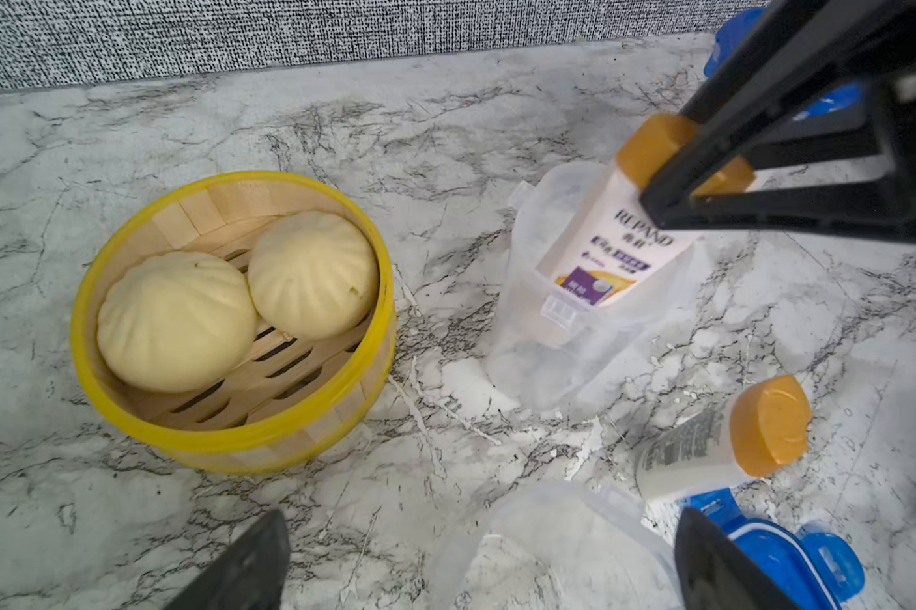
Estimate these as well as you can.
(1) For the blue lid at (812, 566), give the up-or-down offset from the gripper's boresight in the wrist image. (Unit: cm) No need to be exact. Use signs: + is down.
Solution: 16
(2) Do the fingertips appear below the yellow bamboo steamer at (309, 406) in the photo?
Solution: yes
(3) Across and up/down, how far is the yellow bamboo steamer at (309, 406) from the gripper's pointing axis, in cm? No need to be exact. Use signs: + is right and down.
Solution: [-8, 6]
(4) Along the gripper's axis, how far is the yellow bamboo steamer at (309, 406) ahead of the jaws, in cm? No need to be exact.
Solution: 10
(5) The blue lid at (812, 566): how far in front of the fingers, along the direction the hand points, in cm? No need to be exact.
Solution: 9
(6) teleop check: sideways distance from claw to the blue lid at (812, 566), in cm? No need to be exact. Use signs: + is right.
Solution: 20
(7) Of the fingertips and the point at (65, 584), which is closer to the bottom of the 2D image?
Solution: the point at (65, 584)
